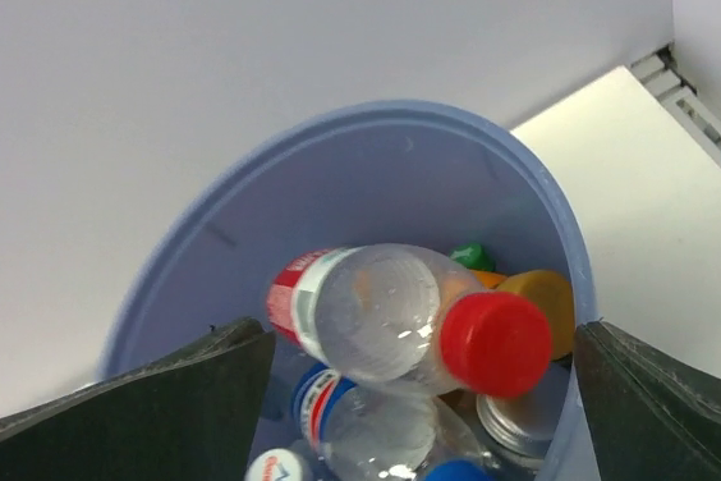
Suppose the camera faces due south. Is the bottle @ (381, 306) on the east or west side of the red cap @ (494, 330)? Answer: east
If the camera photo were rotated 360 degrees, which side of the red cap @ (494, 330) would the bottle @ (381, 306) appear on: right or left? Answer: left
